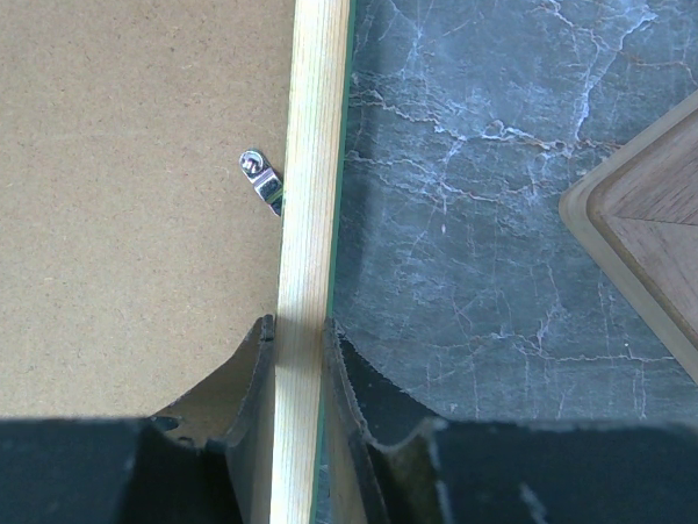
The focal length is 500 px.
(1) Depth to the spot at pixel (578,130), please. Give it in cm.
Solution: 16 cm.
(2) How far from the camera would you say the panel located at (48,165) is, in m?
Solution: 0.15 m.
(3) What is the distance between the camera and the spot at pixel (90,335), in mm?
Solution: 159 mm.
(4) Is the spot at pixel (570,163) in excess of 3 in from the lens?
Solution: Yes.
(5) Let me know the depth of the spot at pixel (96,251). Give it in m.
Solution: 0.16 m.
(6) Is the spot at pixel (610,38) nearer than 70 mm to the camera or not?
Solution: No.
